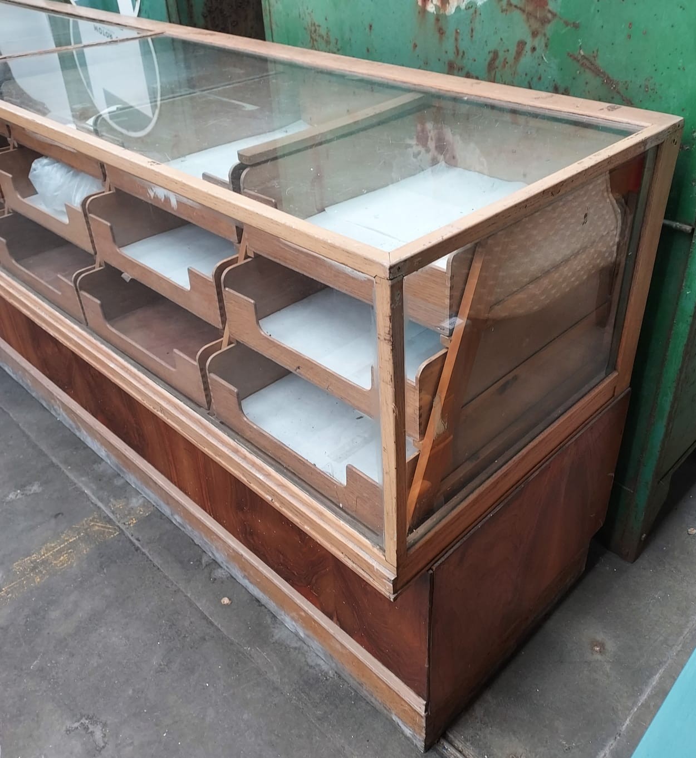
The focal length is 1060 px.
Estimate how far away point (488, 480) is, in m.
1.957
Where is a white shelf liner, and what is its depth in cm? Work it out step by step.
Location: (413, 207)
Edge pixels: (308, 220), (524, 182)
Span in the image = √((524 - 308)² + (220 - 182)²) = 219 px
Physical span ≈ 37.7 cm
Depth = focal length · physical span / span in the image = 1060 · 37.7 / 219 = 182.5 cm
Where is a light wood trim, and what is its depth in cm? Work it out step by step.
Location: (393, 413)
Edge pixels: (388, 281), (397, 570)
Span in the image = √((397 - 388)² + (570 - 281)²) = 289 px
Physical span ≈ 45.1 cm
Depth = focal length · physical span / span in the image = 1060 · 45.1 / 289 = 165.4 cm
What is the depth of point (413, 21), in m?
2.338
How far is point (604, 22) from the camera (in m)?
2.029
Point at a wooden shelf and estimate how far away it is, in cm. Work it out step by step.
Location: (417, 285)
Edge pixels: (247, 247), (461, 297)
Span in the image = √((461 - 247)² + (297 - 247)²) = 220 px
Physical span ≈ 34.5 cm
Depth = focal length · physical span / span in the image = 1060 · 34.5 / 220 = 166.2 cm
